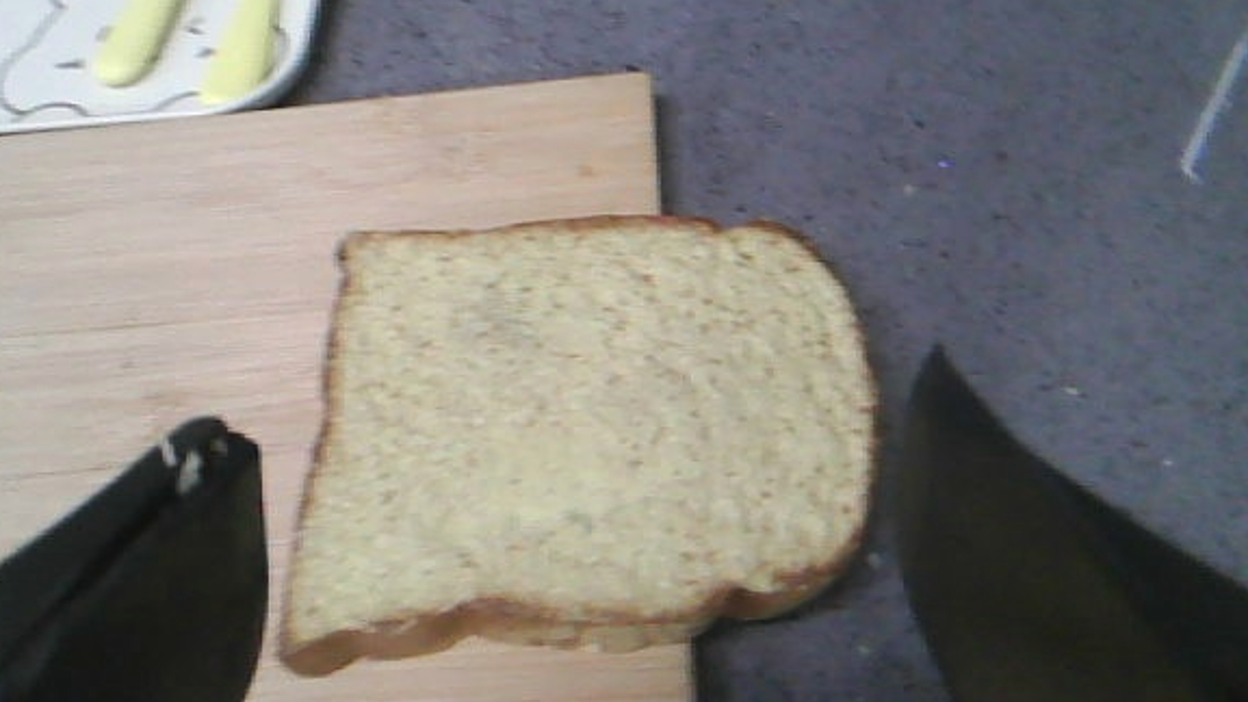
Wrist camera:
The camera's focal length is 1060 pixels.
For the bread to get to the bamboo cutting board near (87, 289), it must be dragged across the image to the left.
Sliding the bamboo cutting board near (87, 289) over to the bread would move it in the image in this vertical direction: down.
